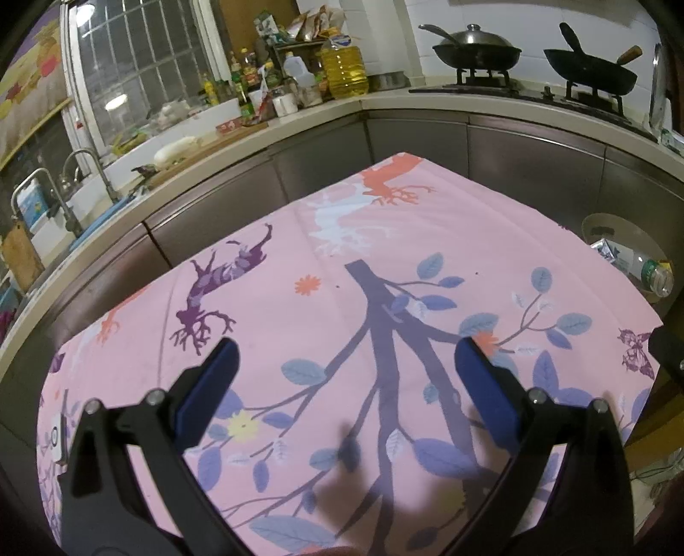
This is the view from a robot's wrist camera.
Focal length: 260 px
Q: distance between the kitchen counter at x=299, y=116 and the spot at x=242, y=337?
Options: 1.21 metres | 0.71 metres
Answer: 0.71 metres
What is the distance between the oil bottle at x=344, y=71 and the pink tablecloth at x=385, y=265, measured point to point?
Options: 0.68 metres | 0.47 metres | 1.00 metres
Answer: 1.00 metres
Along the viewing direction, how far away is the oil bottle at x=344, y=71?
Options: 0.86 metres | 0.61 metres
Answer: 0.86 metres
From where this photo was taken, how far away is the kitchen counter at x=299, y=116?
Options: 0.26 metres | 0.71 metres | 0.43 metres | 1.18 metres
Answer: 0.71 metres
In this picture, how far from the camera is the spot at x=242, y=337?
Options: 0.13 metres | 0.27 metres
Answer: 0.27 metres
